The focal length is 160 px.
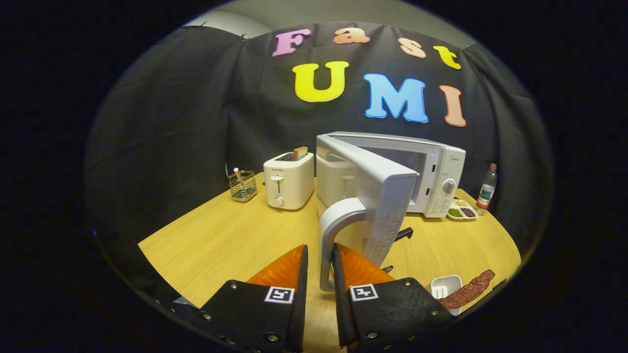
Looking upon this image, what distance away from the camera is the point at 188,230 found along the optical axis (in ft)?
1.13

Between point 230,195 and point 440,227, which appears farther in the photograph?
point 230,195

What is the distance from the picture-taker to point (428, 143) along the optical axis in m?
0.32

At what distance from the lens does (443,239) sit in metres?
0.29

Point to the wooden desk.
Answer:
(230, 240)

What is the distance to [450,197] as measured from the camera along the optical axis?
1.111 ft

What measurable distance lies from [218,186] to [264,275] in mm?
974

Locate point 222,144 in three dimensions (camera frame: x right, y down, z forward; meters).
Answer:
(-0.588, -0.271, 0.835)

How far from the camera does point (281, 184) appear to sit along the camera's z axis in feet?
1.49

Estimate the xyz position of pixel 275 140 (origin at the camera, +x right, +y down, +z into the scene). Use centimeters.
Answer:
(-23.8, -27.0, 85.2)

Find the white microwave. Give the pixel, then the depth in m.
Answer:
[436, 171], 0.338 m

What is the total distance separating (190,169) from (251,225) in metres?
0.59

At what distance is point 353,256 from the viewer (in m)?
0.11

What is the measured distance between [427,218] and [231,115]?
44.60 inches

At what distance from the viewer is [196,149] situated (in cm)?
66.7

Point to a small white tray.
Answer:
(447,285)

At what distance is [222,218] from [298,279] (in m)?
0.45

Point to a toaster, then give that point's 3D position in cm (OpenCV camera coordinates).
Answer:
(288, 181), at (-8.6, -0.4, 45.0)

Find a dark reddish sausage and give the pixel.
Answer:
(466,291)

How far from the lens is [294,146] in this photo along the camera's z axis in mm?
846

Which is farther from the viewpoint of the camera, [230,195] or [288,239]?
[230,195]

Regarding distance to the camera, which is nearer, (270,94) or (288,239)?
(288,239)
